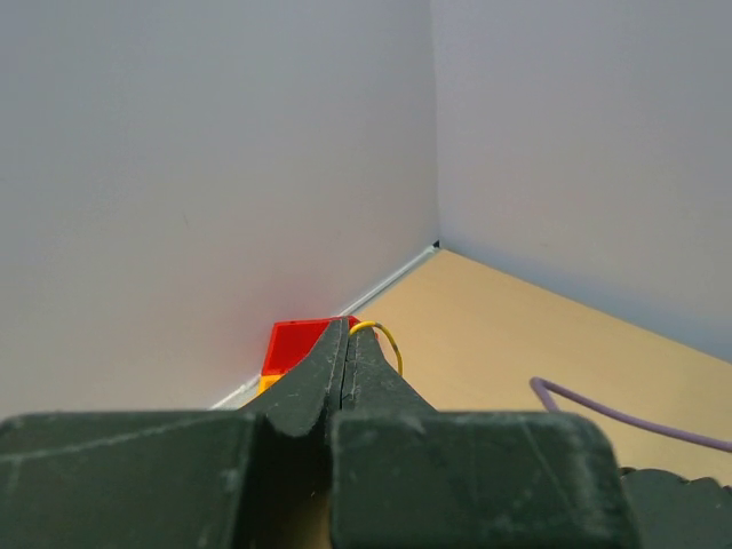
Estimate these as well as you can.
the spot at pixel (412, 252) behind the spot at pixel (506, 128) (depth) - 21.5 cm
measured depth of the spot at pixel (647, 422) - 63.6 cm
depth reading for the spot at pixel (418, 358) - 78.5 cm
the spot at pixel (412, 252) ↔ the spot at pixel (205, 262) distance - 49.5 cm
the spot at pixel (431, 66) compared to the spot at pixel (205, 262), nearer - the spot at pixel (205, 262)
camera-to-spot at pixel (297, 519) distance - 6.0 cm
